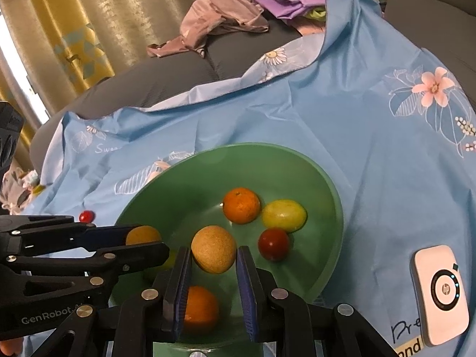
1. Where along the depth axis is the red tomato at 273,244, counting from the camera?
19.1 centimetres
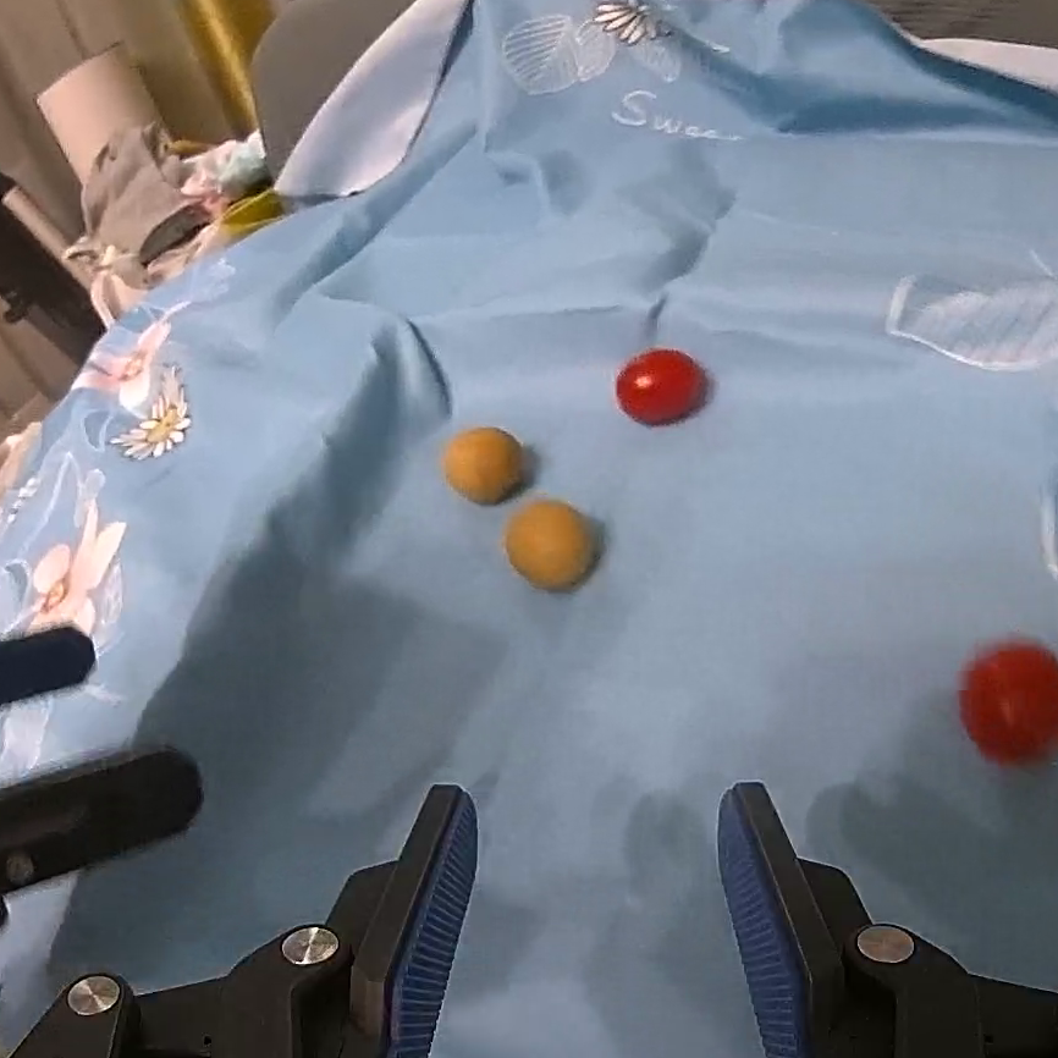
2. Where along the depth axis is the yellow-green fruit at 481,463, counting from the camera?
24.3 centimetres
